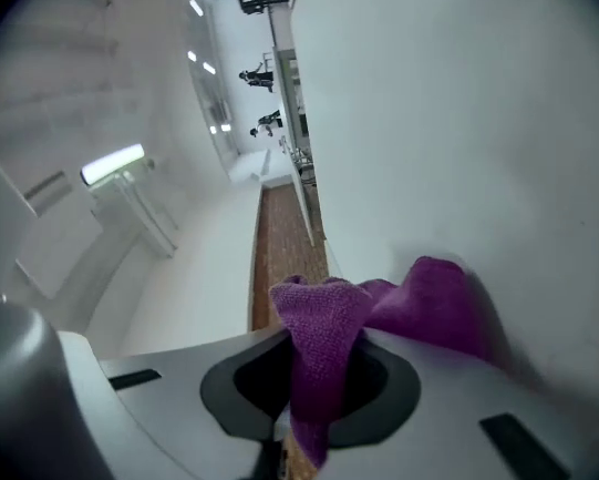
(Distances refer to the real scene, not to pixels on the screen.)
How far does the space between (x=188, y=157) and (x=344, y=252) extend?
381.3 cm

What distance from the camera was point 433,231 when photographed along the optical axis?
0.304 feet

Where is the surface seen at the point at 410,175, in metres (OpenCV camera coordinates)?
(0.080, -0.047, 0.102)

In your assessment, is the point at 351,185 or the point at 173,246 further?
the point at 173,246

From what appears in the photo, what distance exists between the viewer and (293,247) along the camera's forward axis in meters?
1.92

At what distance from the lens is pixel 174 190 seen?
2855 mm

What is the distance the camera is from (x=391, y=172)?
12.4 centimetres

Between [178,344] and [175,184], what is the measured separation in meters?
3.05

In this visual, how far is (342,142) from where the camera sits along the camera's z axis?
0.20 metres

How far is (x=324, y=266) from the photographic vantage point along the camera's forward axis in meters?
1.61

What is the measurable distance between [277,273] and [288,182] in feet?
7.82

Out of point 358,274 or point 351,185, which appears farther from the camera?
point 358,274

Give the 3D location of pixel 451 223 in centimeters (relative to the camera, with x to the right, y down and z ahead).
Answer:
(8.9, -1.0, 7.6)

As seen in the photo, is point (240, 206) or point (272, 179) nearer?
point (240, 206)

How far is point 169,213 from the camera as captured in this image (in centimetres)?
257.8

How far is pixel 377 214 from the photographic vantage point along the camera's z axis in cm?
17.1

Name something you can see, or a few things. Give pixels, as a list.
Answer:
- cloth (429,304)

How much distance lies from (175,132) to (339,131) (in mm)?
3877
